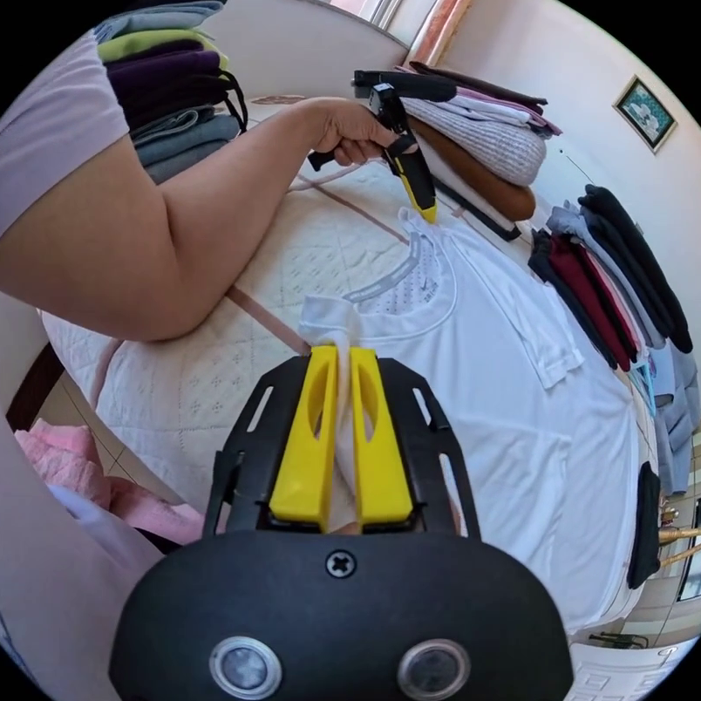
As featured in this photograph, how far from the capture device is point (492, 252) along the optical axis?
0.397 meters

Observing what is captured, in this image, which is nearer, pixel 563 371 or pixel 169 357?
pixel 169 357

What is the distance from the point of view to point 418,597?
0.033 m

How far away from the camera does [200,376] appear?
0.603 ft

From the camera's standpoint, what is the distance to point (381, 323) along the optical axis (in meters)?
0.239

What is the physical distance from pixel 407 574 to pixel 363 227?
358 mm

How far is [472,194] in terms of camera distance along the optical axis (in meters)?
0.459

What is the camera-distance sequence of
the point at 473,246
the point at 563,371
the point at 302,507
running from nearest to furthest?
the point at 302,507
the point at 563,371
the point at 473,246

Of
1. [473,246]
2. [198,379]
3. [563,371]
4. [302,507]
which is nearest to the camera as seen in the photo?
[302,507]

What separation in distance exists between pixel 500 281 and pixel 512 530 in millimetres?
363

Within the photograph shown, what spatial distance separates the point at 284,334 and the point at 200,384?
0.283 feet

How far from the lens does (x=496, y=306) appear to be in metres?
0.322

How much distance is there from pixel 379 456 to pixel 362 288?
8.26 inches

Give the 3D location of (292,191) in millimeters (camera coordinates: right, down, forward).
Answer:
(-85, -243, 325)

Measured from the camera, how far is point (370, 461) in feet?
0.228

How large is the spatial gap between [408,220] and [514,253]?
317 millimetres

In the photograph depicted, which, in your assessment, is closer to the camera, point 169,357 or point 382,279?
point 169,357

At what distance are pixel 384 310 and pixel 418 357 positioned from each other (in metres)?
0.058

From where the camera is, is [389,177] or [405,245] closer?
[405,245]

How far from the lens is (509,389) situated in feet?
0.841

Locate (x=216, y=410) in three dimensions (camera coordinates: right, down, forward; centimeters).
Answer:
(-10.9, 4.6, 17.6)

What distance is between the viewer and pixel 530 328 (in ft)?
1.078

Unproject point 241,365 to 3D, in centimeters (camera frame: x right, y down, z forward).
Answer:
(-9.3, 1.1, 19.6)
